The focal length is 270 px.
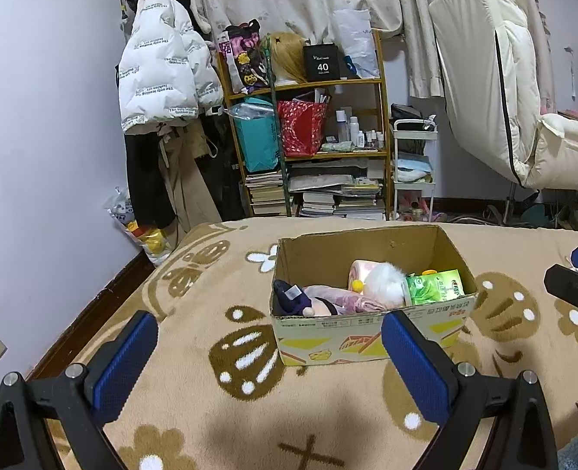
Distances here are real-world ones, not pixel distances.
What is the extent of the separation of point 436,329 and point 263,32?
1.359 m

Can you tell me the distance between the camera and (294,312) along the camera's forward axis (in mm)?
280

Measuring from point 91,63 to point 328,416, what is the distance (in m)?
1.581

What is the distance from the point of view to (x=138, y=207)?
1.064m

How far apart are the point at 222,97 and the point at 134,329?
3.758ft

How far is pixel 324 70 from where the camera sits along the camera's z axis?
96.2 cm

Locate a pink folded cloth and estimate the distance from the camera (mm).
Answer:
(343, 297), 308 mm

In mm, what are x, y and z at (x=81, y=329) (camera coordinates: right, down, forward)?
(-946, 438, 897)

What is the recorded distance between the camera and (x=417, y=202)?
4.312 feet

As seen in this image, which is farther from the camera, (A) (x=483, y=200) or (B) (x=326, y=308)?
(A) (x=483, y=200)

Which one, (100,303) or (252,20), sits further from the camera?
(100,303)

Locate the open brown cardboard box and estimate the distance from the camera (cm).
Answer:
[369, 334], 27.8 cm

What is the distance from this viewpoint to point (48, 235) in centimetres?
77.5

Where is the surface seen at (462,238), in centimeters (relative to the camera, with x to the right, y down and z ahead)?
(39.2, 0.8, 51.1)

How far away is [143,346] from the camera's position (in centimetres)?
8.4

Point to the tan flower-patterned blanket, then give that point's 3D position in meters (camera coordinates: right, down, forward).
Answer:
(196, 421), at (-0.111, 0.232, 0.258)

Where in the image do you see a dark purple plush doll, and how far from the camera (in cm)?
(293,299), 27.9 cm

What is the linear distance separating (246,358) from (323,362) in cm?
10.6

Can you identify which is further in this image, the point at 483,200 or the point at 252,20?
the point at 483,200

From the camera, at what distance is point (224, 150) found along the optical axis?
50.61 inches

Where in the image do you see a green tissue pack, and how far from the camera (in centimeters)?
[436,286], 27.8 centimeters

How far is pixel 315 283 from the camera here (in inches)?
16.82

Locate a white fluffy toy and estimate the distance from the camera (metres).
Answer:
[384,284], 0.311 metres
